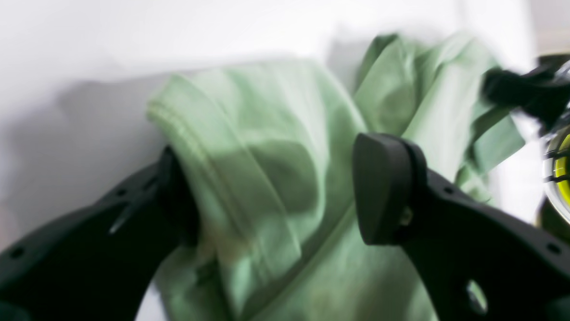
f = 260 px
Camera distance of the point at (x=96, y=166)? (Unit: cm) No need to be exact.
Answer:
Approximately 10 centimetres
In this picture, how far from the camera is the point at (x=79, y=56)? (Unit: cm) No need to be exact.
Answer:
Approximately 9 centimetres
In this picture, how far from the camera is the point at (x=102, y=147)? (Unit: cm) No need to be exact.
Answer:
Approximately 10 centimetres
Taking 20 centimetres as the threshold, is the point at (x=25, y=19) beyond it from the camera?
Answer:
No
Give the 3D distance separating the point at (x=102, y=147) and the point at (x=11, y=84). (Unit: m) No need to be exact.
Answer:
Approximately 0.03 metres
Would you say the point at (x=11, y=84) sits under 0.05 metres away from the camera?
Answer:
No
